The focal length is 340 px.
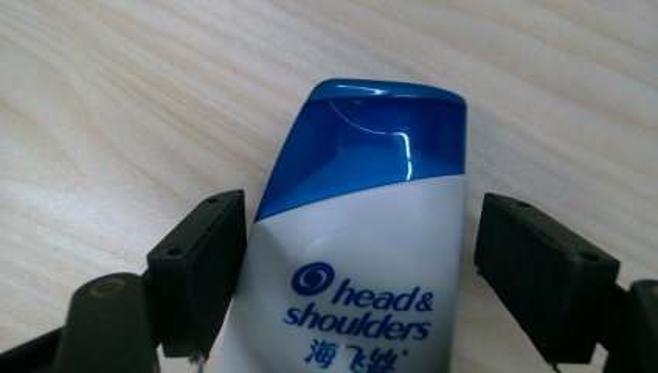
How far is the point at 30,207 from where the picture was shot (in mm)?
109

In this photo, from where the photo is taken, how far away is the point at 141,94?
0.363 feet

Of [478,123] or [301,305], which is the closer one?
[301,305]

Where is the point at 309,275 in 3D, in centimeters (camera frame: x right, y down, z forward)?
(-0.4, 1.9, 7.2)

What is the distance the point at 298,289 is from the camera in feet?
0.238

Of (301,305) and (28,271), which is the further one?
(28,271)

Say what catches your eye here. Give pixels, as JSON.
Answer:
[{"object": "shampoo bottle", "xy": [365, 233]}]

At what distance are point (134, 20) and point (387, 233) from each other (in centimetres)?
10.8

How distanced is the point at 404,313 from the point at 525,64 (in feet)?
0.320

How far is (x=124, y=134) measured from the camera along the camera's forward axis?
4.34 inches

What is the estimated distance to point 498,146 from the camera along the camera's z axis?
0.378 ft

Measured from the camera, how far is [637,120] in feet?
0.384

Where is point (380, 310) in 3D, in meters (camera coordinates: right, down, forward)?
(0.011, 0.026, 0.071)

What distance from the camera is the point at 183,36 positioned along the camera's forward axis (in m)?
0.111

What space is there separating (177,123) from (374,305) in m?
0.085

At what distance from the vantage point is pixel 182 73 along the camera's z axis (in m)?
0.111

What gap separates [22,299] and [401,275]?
0.398ft
